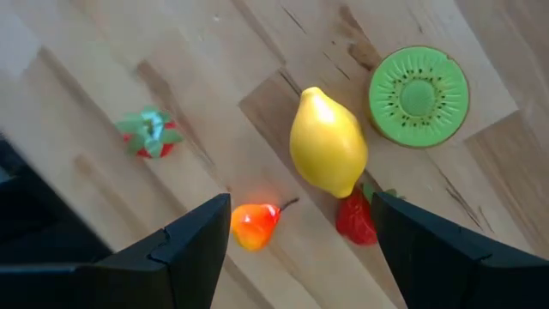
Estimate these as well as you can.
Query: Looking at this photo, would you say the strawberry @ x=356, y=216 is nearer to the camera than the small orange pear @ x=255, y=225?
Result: Yes.
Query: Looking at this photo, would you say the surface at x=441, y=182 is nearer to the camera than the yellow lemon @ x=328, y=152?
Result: No.
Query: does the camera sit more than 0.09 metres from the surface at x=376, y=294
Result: Yes.
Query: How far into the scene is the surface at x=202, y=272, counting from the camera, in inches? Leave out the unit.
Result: 2.9
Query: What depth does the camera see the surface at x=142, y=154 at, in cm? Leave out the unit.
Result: 18.2
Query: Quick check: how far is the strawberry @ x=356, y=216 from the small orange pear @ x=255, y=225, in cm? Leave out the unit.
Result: 6.7
